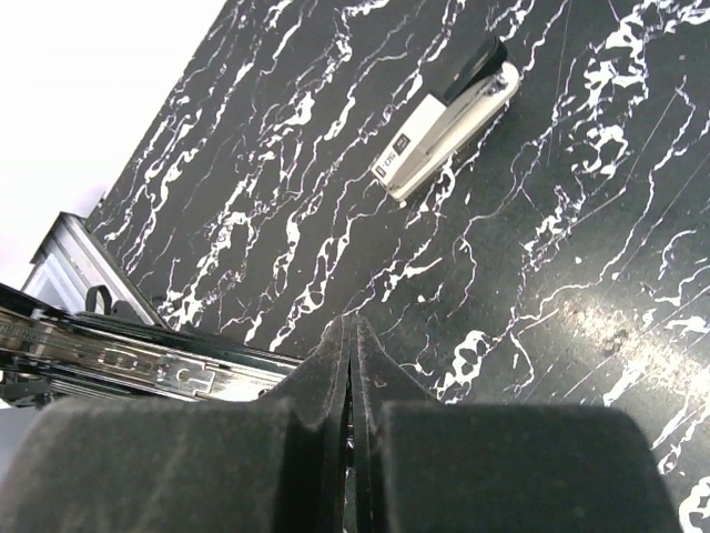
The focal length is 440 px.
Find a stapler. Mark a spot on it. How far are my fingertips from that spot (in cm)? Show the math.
Where the fingertips would meet: pixel (351, 329), depth ≈ 14.9 cm
Stapler: pixel (464, 99), depth ≈ 35.5 cm
Forward = object depth − fingertip depth = 35.5 − 14.9 = 20.6 cm
Right of the fingertips ≈ 9.1 cm
Down from the fingertips ≈ -16.0 cm
Total distance = √(forward² + right² + down²) = √(20.6² + 9.1² + (-16.0)²) = 27.6 cm
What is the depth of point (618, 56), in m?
0.345
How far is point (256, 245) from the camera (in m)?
0.473
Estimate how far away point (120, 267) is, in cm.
57.4
